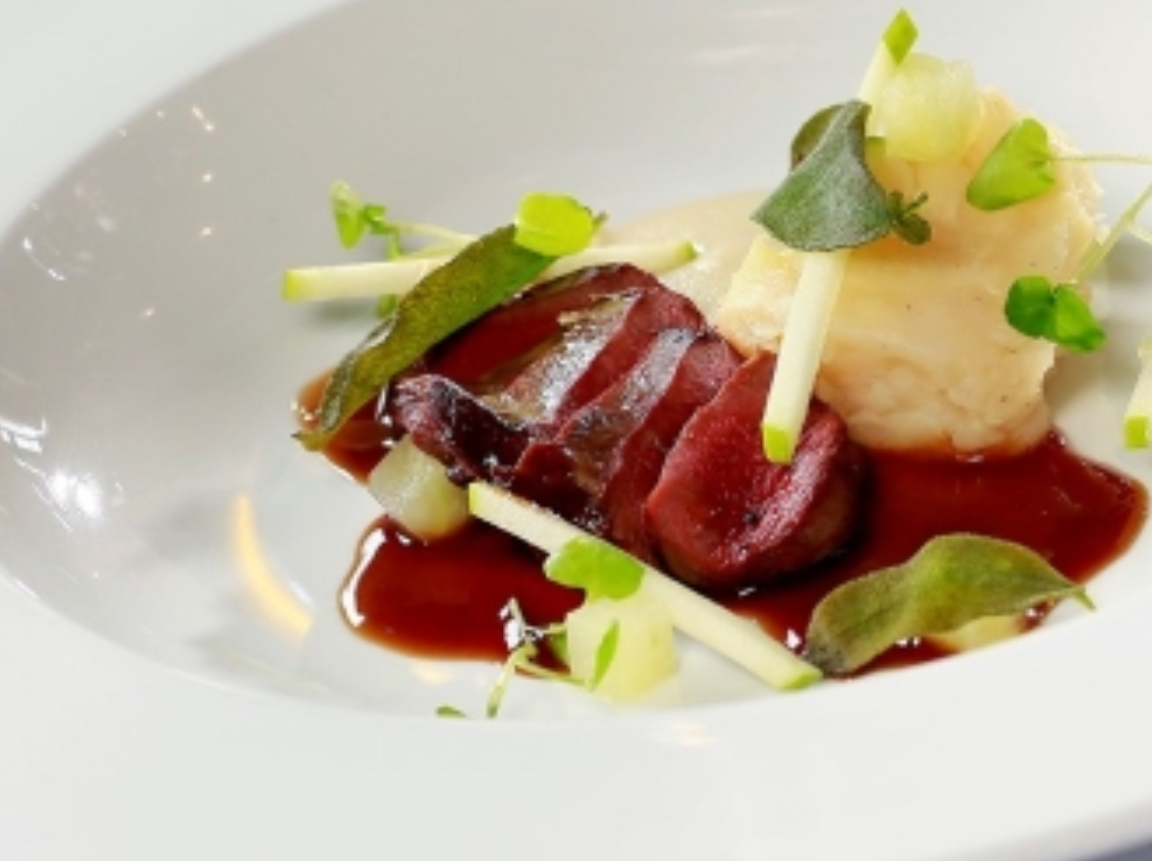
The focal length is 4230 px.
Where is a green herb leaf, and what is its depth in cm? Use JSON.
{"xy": [929, 600], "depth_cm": 43.5}
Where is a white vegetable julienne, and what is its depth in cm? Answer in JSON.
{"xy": [814, 313], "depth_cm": 46.7}
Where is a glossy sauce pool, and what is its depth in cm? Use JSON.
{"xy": [894, 526], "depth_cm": 47.4}
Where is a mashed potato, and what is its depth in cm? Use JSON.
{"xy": [933, 309], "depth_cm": 47.1}
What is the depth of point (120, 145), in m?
0.53
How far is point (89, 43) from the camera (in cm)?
54.1
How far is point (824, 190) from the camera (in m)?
0.47
